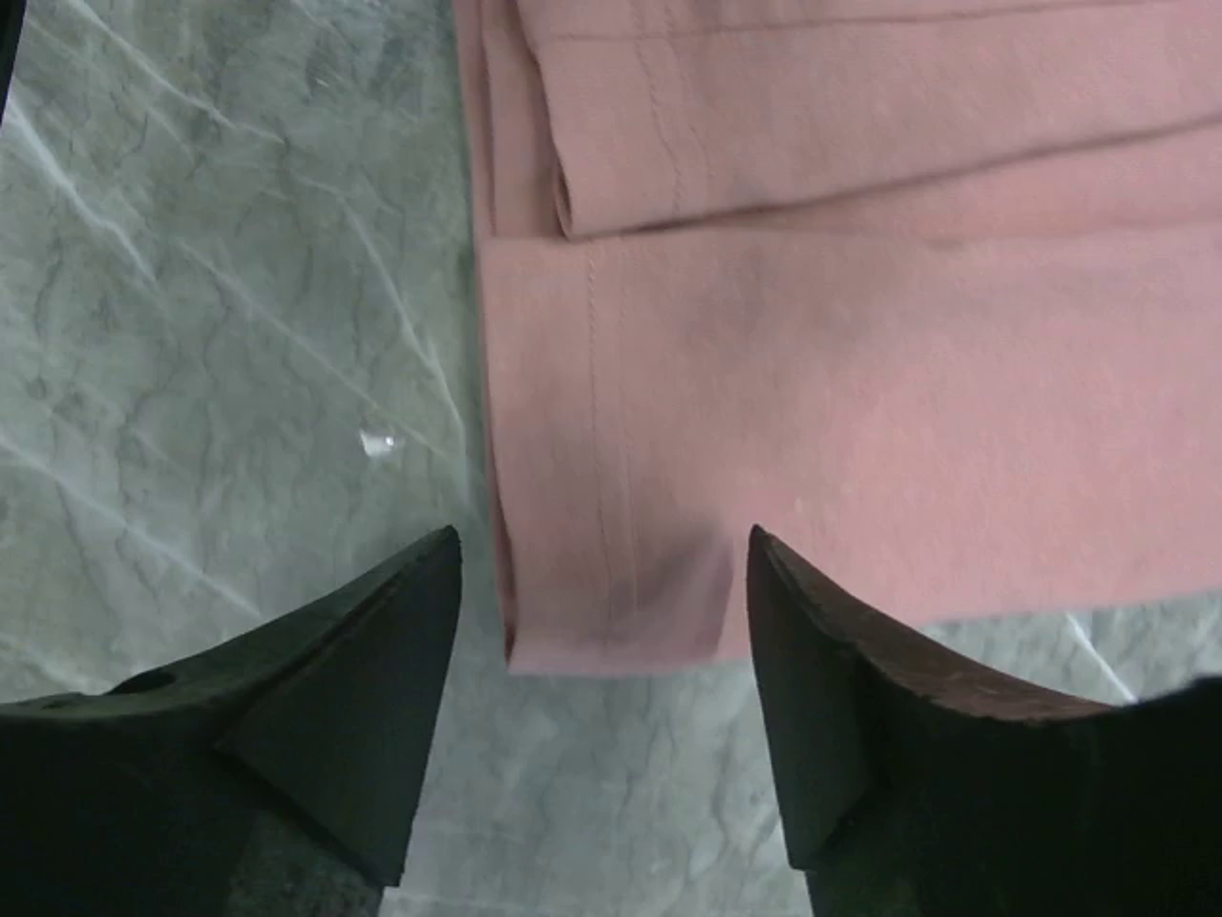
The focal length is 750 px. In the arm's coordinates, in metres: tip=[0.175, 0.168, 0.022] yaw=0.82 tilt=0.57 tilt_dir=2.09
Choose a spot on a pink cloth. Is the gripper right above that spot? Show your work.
Pink cloth: pixel (850, 276)
Spot straight below the gripper: (592, 527)
Offset right in the image ≈ 0.053 m
Offset up in the image ≈ 0.050 m
Image right, in the arm's axes = (cos(yaw), sin(yaw)) = (cos(0.82), sin(0.82)) = (0.682, 0.731)
Image up, in the arm's axes = (-sin(yaw), cos(yaw)) = (-0.731, 0.682)
Move = offset right × image right + offset up × image up = 0.053 × (0.682, 0.731) + 0.050 × (-0.731, 0.682) = (0.000, 0.073) m
Goal = tip + move = (0.175, 0.168) + (0.000, 0.073) = (0.175, 0.241) m
Length of the move = √(0.000² + 0.073²) = 0.073 m
Lined up (within 0.02 m)? 0.073 ≥ 0.02, so no
